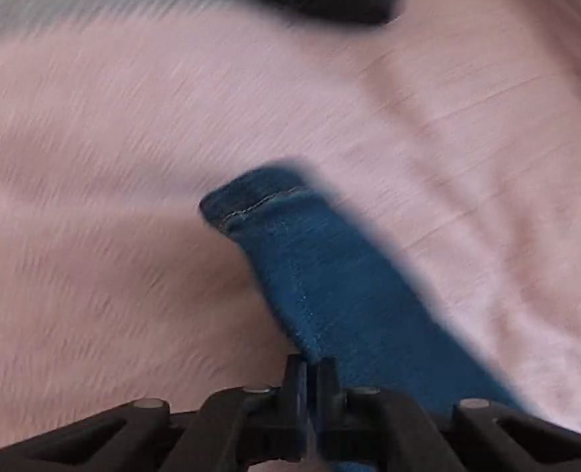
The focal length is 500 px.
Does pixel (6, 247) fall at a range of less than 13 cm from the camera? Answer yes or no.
No
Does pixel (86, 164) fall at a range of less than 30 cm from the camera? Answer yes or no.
Yes
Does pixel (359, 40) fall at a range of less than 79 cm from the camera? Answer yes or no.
Yes
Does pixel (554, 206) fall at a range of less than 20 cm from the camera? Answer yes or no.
No
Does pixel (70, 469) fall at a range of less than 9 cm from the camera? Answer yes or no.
Yes
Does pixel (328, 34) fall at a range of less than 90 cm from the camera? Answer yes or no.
Yes
